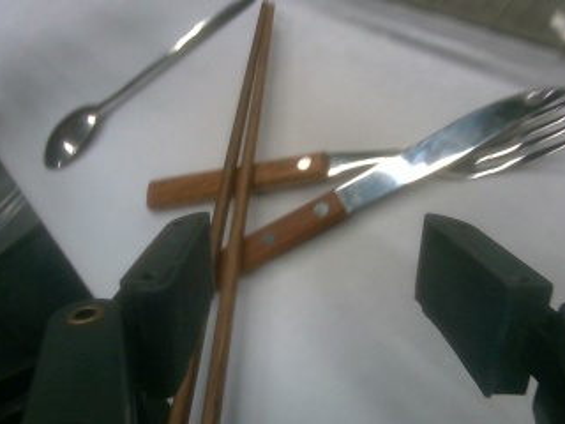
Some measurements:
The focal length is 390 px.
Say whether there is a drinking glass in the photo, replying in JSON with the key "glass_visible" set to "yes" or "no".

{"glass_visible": "no"}

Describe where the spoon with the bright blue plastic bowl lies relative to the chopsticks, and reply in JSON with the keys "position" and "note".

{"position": "to the left of the upper part of the chopsticks", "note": "The spoon's bowl is not blue plastic; it is shiny silver metal."}

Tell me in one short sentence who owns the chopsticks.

I can't tell from the photo who owns the chopsticks.

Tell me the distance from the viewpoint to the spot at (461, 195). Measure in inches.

Roughly 7 in.

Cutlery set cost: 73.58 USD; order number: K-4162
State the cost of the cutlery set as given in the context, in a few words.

73.58 USD

